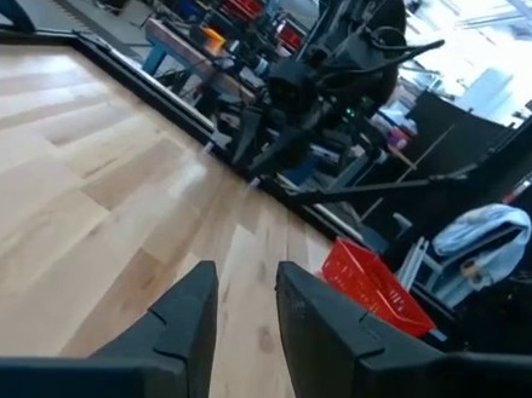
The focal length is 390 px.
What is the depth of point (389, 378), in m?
0.051
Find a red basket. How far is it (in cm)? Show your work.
Position in the image: (355, 272)
Endpoints: (329, 253), (433, 323)
Span in the image = √((433 − 329)² + (323 − 253)²) = 125 px
True span ≈ 17.2 cm
Distance = focal length × true span / span in the image = 390 × 17.2 / 125 = 53.7 cm
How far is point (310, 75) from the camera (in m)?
0.459
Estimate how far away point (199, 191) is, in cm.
55.9
